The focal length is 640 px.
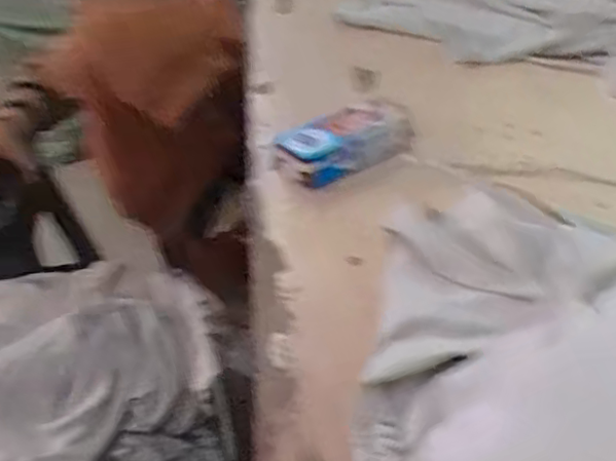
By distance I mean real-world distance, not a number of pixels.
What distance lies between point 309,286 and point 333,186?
0.427 ft

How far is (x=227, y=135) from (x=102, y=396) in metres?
0.499

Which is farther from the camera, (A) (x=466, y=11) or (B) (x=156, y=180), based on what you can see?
(B) (x=156, y=180)

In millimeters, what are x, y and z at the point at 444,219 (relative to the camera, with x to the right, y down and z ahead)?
(119, -9, 543)

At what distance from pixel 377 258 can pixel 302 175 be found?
0.400 feet

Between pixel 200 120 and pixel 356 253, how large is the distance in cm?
68.2

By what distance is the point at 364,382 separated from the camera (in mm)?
436

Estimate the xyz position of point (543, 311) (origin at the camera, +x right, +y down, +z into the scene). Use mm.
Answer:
(188, 64, 482)

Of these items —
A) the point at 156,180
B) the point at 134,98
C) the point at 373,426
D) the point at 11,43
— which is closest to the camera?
the point at 373,426

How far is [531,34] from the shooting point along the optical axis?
0.811m

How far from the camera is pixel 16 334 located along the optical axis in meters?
1.026

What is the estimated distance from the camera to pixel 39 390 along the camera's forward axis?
38.67 inches

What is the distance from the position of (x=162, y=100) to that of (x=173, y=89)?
5.1cm

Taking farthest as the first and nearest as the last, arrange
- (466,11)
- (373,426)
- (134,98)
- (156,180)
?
(156,180) > (134,98) > (466,11) > (373,426)

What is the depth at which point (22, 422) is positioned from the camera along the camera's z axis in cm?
96.8

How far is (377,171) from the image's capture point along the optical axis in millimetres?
647

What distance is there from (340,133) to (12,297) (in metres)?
0.699

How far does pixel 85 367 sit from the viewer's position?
979 millimetres

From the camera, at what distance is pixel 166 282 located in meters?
1.087

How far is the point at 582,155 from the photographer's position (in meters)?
0.666

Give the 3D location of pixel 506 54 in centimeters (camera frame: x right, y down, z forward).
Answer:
(25.4, -22.2, 80.8)

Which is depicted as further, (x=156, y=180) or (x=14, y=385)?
(x=156, y=180)

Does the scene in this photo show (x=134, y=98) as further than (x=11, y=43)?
No
